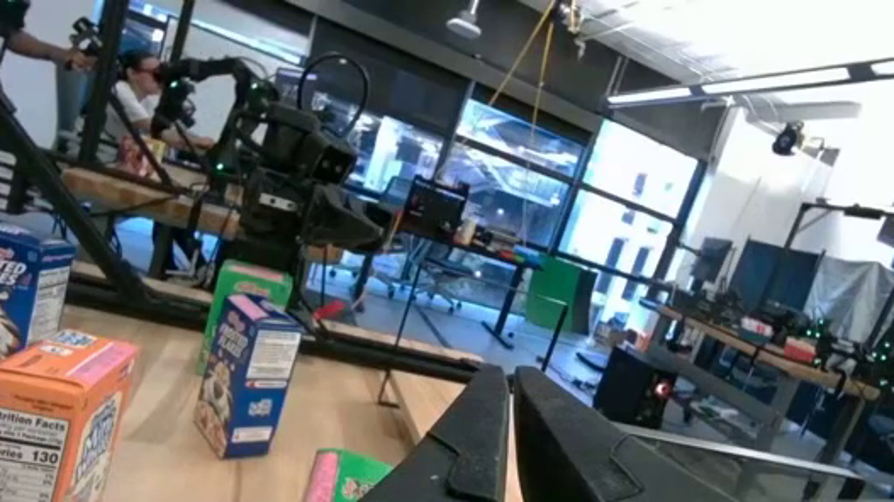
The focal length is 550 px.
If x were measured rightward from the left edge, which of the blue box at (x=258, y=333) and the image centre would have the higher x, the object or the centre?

the centre

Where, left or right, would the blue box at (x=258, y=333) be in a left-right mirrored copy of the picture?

right

